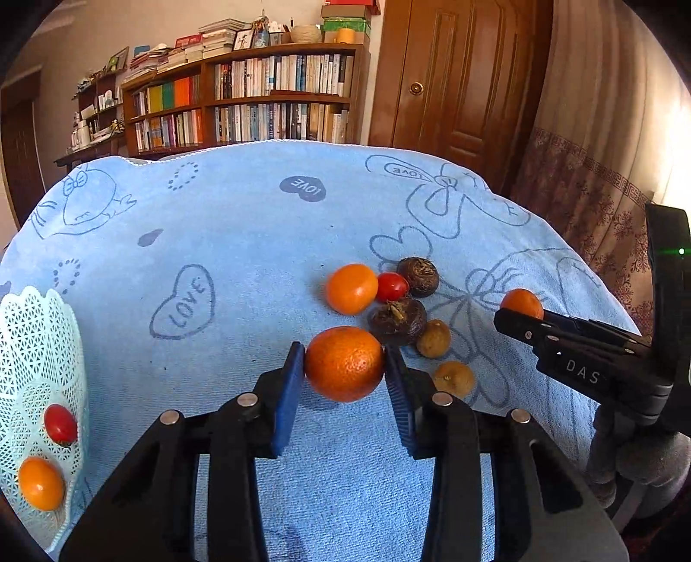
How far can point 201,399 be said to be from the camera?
140 mm

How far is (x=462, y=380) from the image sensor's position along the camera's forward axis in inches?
5.92

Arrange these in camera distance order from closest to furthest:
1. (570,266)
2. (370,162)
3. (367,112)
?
(570,266) < (370,162) < (367,112)

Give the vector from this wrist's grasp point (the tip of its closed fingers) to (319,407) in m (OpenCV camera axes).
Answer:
(-0.014, 0.041, 0.020)

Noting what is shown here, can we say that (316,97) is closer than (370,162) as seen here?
No

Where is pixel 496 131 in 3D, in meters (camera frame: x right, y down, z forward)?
(0.799, -0.792, 1.048)

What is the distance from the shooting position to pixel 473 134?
3.603 feet

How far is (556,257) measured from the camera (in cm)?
29.4

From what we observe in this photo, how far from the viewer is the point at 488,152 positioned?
3.720 feet

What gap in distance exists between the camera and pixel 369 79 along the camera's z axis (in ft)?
3.412

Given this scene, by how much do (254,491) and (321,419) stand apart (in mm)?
106

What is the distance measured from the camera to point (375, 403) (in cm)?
15.6

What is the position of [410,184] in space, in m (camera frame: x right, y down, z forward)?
(0.109, -0.160, 0.401)

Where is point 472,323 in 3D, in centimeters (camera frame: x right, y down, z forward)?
(11.3, 3.5, 21.1)

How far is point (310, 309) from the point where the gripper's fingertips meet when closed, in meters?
0.081

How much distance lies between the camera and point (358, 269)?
0.661 ft

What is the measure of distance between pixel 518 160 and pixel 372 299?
1.457 m

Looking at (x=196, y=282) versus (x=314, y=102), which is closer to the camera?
(x=196, y=282)

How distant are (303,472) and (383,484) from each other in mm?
46

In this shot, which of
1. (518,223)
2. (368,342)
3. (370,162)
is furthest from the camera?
(370,162)

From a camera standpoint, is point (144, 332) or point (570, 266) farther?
point (570, 266)

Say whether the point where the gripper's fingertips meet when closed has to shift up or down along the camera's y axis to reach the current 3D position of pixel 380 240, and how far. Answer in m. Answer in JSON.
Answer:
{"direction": "up", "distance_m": 0.081}

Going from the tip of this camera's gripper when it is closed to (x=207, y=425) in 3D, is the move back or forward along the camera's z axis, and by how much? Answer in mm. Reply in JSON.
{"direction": "back", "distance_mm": 63}

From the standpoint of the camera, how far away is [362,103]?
1083 millimetres

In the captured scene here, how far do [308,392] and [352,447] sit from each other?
4.5cm

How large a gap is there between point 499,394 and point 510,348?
50mm

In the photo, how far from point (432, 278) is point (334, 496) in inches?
7.23
